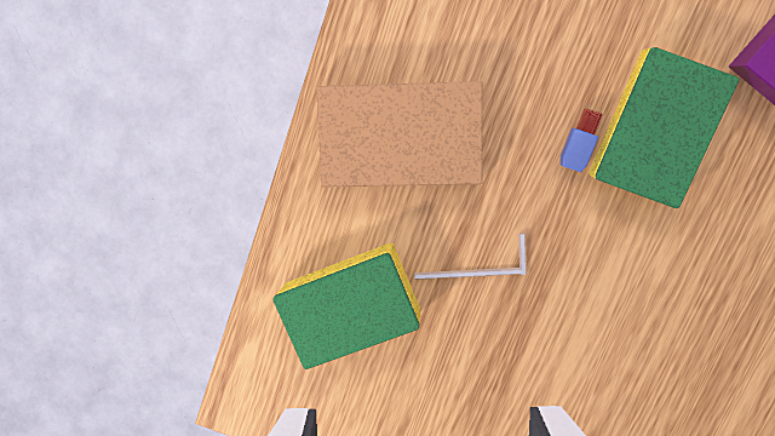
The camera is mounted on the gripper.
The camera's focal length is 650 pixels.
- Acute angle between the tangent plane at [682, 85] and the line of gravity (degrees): 90 deg
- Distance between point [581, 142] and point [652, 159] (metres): 0.05 meters
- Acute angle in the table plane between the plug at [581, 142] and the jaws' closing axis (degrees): 71 deg
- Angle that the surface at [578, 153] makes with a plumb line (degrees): 90 deg
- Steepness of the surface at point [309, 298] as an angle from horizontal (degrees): 0 deg
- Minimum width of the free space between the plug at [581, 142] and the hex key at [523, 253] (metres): 0.05 meters
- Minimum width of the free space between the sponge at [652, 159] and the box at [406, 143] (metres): 0.08 meters
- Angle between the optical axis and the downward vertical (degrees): 12 deg
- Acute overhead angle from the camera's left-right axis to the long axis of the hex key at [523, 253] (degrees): 4 deg
